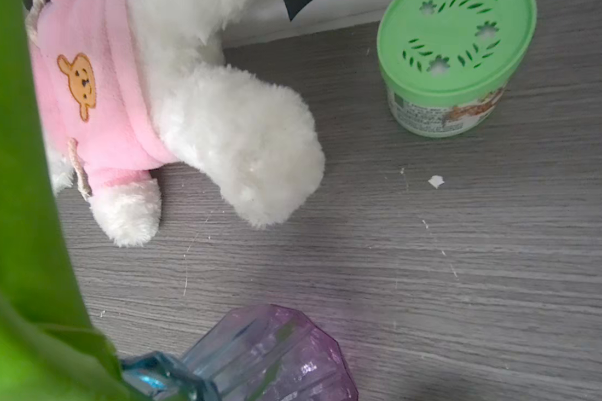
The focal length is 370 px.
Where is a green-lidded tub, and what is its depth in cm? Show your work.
Pixel: (457, 24)
Edges: (387, 9), (508, 78)
Span in the image = sqrt((508 - 387)**2 + (78 - 9)**2) = 139 px
Physical span ~ 6.8 cm
Depth = focal length * physical span / span in the image = 370 * 6.8 / 139 = 18.1 cm
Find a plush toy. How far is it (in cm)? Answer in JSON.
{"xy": [143, 102], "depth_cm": 22.5}
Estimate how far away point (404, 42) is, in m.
0.188
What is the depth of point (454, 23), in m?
0.179
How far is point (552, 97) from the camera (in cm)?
20.3
